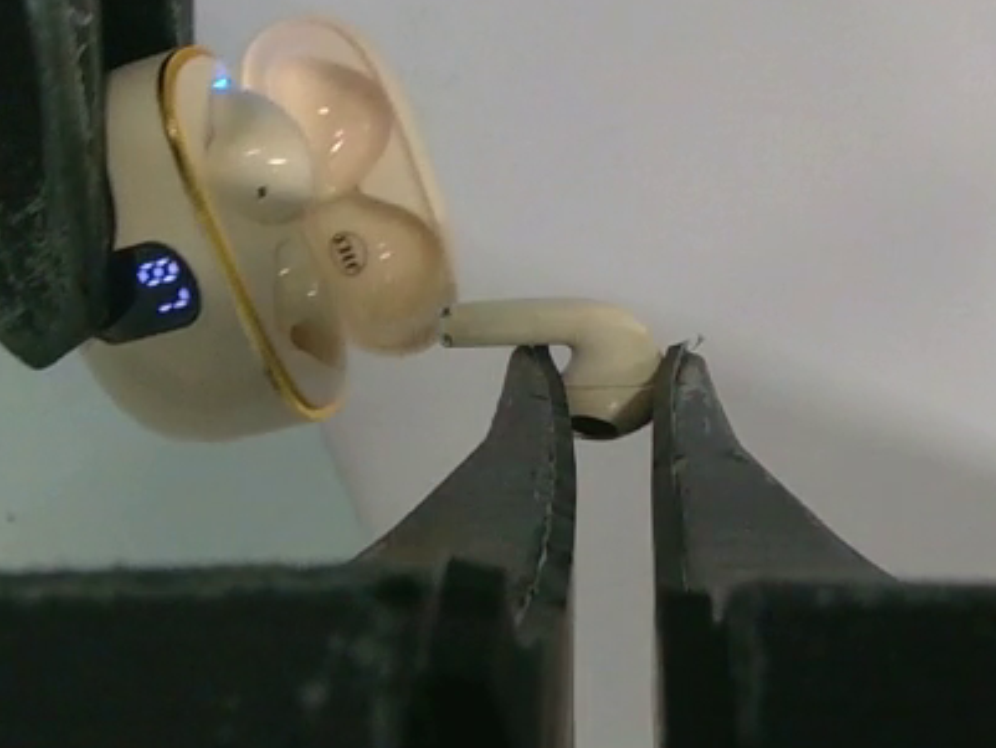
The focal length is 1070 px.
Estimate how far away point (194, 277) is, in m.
0.139
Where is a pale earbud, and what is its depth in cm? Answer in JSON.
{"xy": [259, 157], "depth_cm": 14.1}
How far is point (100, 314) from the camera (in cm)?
13.7
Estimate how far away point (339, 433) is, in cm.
72.8
